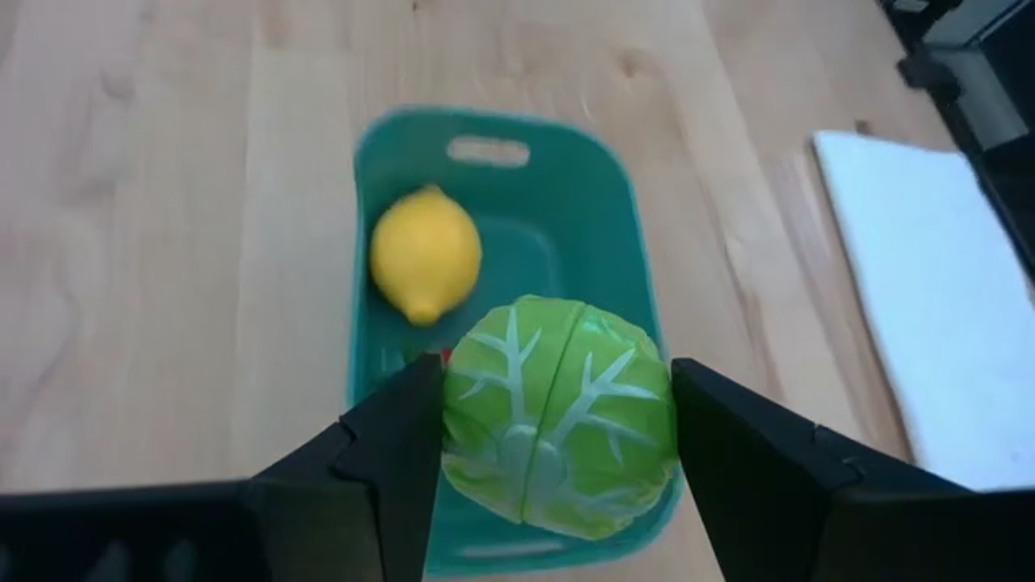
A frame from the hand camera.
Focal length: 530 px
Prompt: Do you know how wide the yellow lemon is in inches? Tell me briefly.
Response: I'd estimate 1.8 inches.

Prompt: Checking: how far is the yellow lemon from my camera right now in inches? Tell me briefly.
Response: Roughly 7.7 inches from the viewpoint.

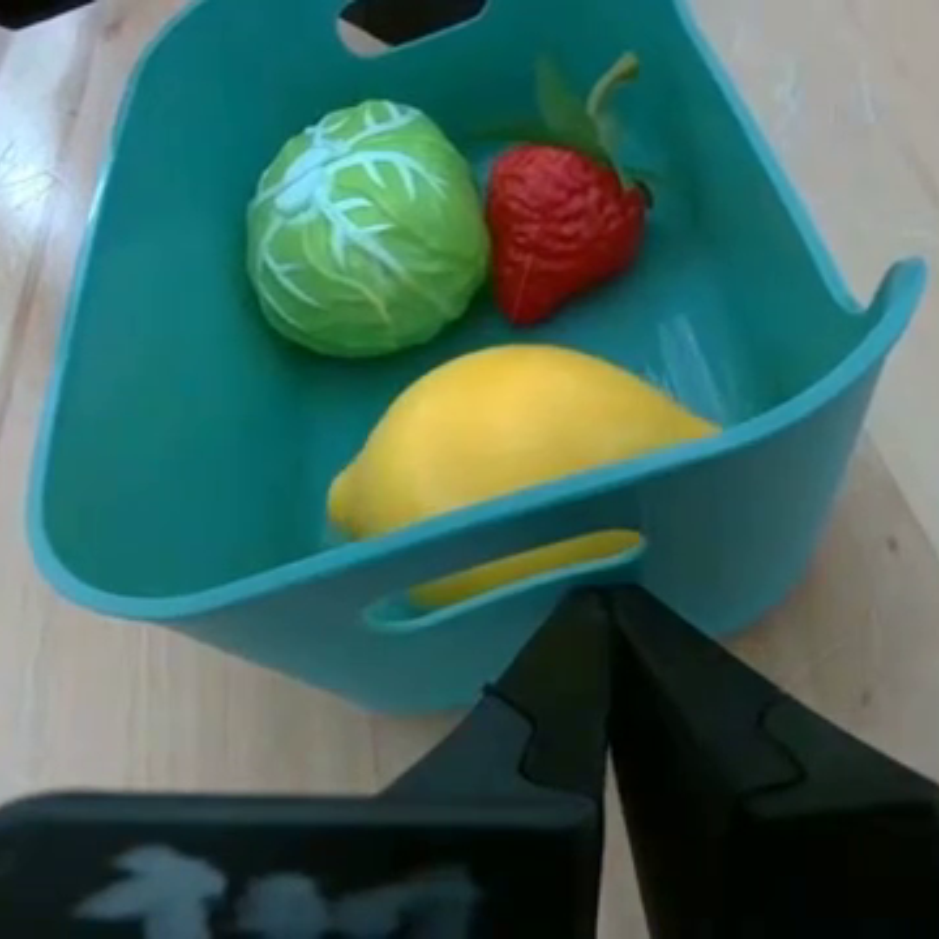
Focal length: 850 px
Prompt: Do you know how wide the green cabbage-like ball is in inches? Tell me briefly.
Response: I'd estimate 1.8 inches.

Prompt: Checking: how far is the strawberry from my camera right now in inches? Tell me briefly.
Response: Roughly 6.3 inches from the viewpoint.

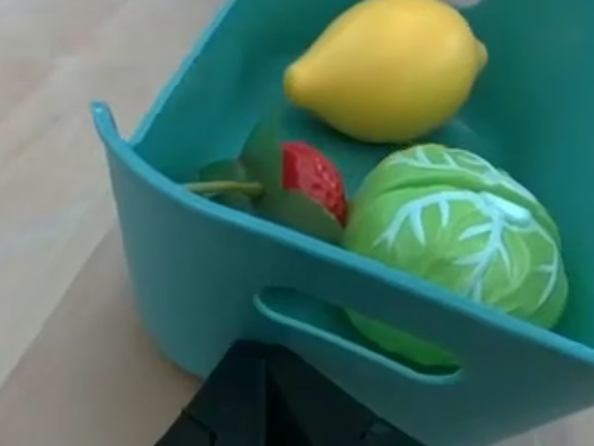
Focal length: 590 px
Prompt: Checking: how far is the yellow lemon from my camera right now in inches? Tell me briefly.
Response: Roughly 6.4 inches from the viewpoint.

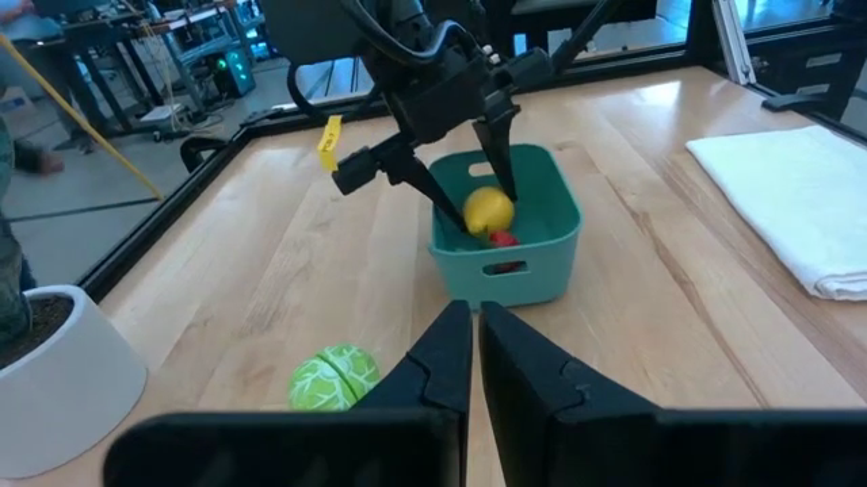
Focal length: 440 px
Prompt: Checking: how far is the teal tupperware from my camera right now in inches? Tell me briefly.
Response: Roughly 10.9 inches from the viewpoint.

